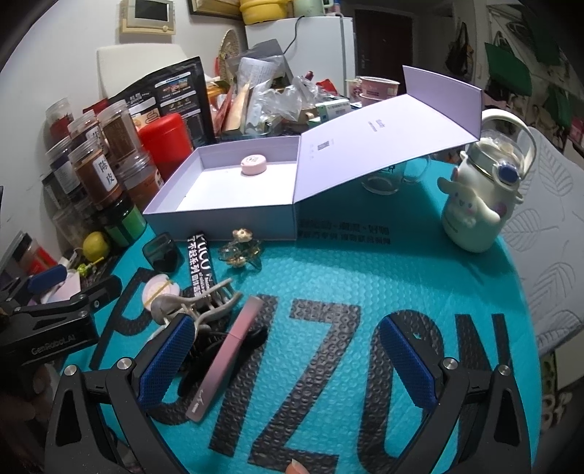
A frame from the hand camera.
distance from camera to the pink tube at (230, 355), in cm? Estimated at 17.1 cm.
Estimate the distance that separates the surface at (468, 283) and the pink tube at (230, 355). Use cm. Best guess: 28.3 cm.
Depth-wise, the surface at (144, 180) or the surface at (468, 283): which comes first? The surface at (468, 283), I think.
